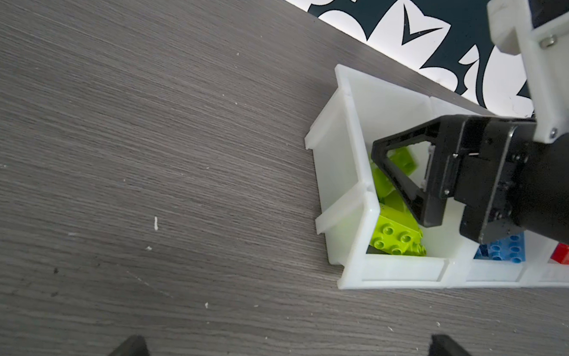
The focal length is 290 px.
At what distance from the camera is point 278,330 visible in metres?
0.216

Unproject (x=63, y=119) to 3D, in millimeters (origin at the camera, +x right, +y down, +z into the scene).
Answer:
(-172, -42, 227)

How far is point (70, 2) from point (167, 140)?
0.166 meters

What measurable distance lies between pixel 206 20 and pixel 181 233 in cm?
25.6

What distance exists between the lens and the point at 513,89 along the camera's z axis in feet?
1.959

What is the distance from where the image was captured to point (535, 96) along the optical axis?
0.567ft

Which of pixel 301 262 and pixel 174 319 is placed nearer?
pixel 174 319

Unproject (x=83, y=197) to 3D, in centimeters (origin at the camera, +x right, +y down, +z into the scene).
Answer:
(-14.3, 1.3, 20.6)

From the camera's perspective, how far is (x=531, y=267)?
0.988 feet

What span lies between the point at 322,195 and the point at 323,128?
0.199 ft

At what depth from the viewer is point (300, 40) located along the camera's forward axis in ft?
1.378

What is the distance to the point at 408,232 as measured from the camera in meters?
0.248

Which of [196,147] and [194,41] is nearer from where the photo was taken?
[196,147]

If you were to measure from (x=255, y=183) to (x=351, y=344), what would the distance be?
152 millimetres

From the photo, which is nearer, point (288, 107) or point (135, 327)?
point (135, 327)

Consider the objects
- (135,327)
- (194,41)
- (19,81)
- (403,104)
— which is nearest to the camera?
(135,327)

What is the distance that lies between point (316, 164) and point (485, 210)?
0.532 ft

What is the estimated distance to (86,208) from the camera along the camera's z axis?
0.203 metres

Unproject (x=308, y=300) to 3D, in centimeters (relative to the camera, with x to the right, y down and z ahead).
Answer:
(2.0, 9.5, 23.7)

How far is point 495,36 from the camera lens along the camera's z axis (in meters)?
0.186

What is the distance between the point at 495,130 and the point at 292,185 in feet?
0.554

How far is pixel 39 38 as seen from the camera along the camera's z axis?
0.252 m

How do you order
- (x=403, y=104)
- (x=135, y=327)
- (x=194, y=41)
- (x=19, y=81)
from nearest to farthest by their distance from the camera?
(x=135, y=327), (x=19, y=81), (x=403, y=104), (x=194, y=41)
